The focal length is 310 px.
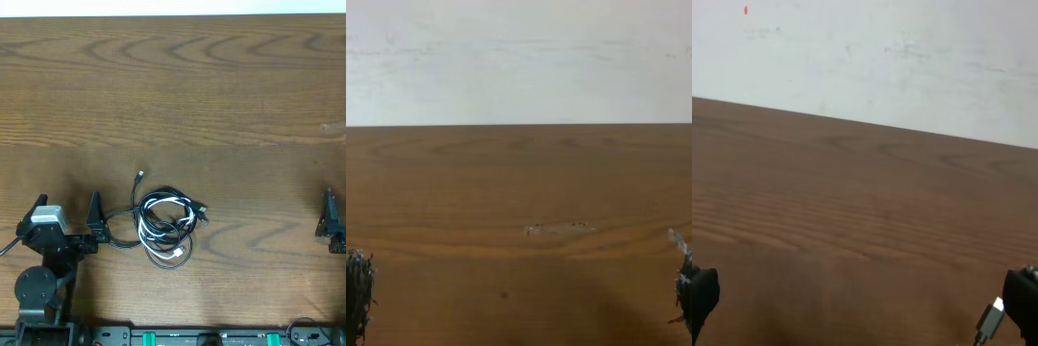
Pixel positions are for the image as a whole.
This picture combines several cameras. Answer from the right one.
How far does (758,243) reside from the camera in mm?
316

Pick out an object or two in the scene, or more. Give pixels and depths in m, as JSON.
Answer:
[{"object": "white wall", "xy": [957, 58], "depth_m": 0.558}]

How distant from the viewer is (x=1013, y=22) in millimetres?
528

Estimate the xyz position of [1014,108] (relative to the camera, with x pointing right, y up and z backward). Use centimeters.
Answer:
(29.1, 12.6, -60.7)

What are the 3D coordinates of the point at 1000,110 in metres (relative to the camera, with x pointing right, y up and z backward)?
(0.264, 0.121, -0.609)

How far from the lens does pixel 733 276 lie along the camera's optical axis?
0.918 feet

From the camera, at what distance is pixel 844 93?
590 mm

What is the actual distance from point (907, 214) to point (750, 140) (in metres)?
0.27

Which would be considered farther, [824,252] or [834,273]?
[824,252]

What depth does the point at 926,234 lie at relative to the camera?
370mm

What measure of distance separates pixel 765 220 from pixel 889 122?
0.35 metres

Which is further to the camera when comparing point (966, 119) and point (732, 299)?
point (966, 119)

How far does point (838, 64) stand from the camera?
56.2cm

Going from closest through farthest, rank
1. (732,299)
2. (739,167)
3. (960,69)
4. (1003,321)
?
(732,299) → (1003,321) → (739,167) → (960,69)

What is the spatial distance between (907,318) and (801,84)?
45.3cm

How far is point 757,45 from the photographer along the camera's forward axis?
54.5 cm

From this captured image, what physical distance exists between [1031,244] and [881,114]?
1.151 feet

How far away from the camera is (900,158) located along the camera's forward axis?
1.707ft
